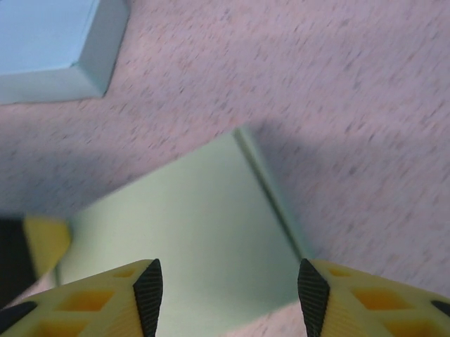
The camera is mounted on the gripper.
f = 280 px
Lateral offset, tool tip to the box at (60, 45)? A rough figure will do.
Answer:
My estimate is 15 centimeters to the left.
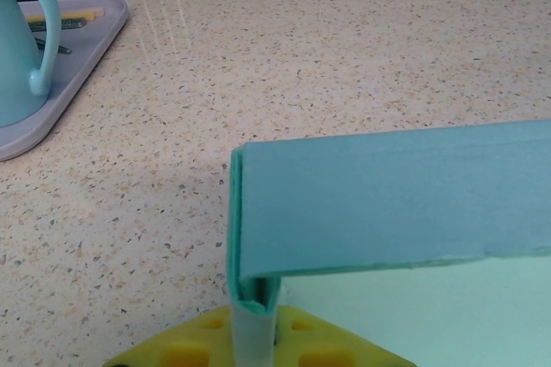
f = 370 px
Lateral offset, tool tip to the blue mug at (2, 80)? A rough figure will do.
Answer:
My estimate is 16 centimeters to the left.
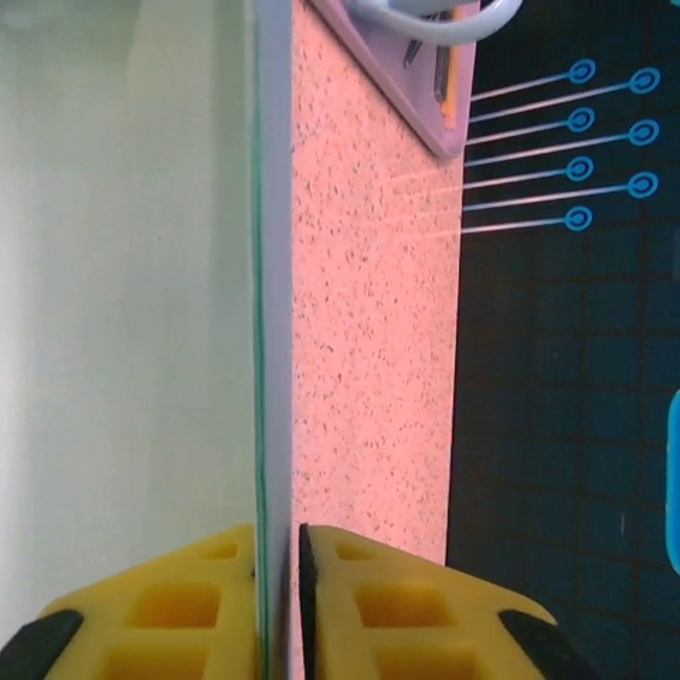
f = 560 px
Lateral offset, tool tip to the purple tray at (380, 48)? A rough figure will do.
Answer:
My estimate is 6 centimeters to the right.
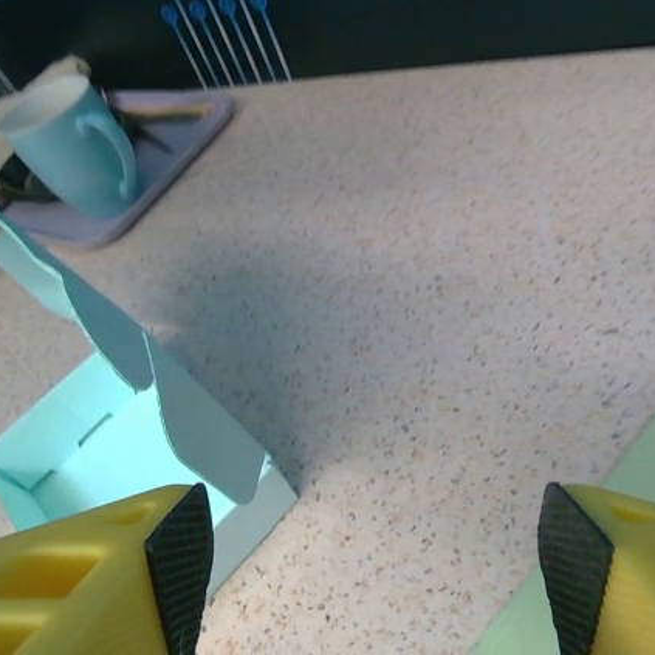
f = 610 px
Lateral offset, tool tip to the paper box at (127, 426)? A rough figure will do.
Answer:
My estimate is 15 centimeters to the left.
